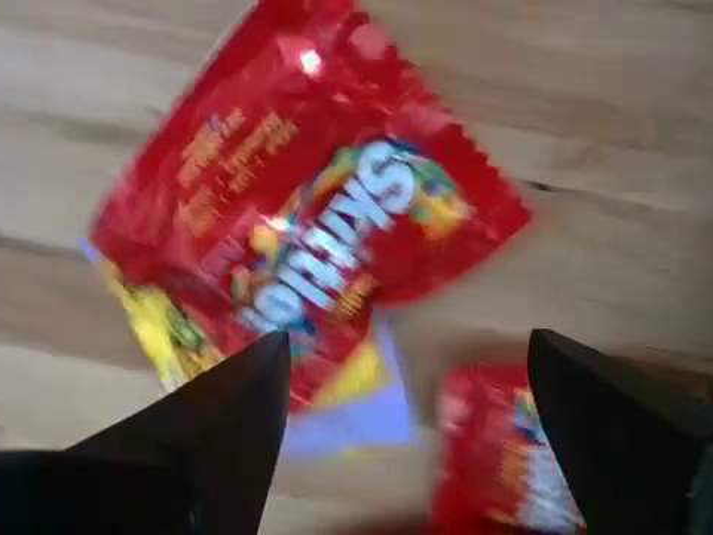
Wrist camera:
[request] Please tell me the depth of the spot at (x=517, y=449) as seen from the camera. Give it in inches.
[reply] The camera is 5.7 in from the spot at (x=517, y=449).
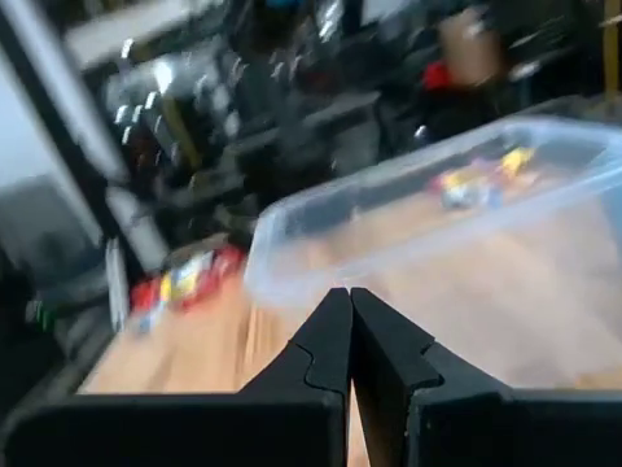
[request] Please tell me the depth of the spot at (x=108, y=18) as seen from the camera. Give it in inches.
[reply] The camera is 133.3 in from the spot at (x=108, y=18).
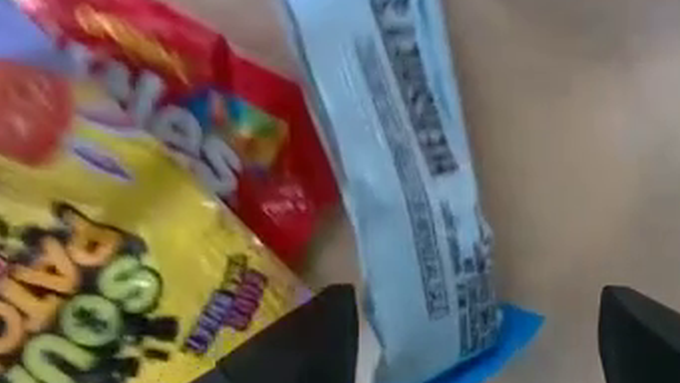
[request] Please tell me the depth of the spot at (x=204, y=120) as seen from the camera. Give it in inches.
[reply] The camera is 4.5 in from the spot at (x=204, y=120).
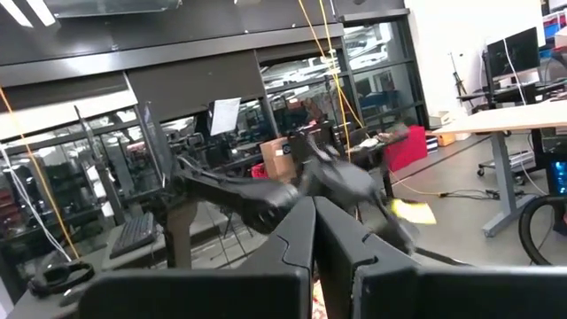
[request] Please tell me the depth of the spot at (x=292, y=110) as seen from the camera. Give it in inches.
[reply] The camera is 155.3 in from the spot at (x=292, y=110).
